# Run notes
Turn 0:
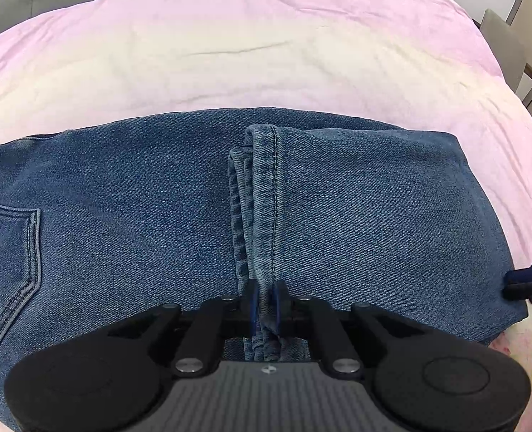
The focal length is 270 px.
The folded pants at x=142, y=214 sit 167 millimetres from the camera.
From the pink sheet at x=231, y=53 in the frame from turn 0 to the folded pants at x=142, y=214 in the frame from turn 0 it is 225 millimetres.
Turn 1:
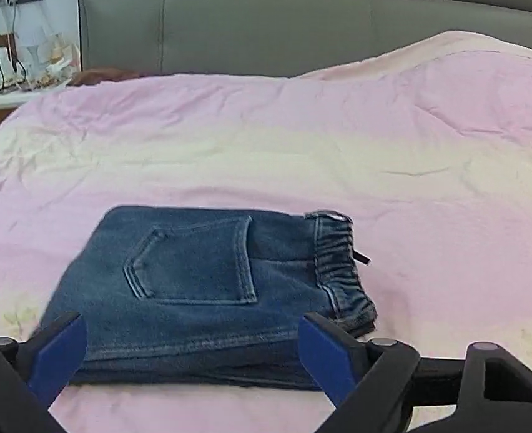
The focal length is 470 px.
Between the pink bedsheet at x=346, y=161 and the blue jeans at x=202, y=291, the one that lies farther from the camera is the pink bedsheet.
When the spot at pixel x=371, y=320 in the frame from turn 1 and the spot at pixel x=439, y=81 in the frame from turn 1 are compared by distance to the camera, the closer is the spot at pixel x=371, y=320 in the frame from turn 1.
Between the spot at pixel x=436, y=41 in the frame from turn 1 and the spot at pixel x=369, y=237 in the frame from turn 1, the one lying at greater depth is the spot at pixel x=436, y=41 in the frame from turn 1.
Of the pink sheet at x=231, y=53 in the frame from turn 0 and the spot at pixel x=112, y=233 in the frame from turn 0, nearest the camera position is the spot at pixel x=112, y=233 in the frame from turn 0.
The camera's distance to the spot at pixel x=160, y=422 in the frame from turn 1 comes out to 358 millimetres.
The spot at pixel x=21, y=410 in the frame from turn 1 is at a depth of 66 millimetres.
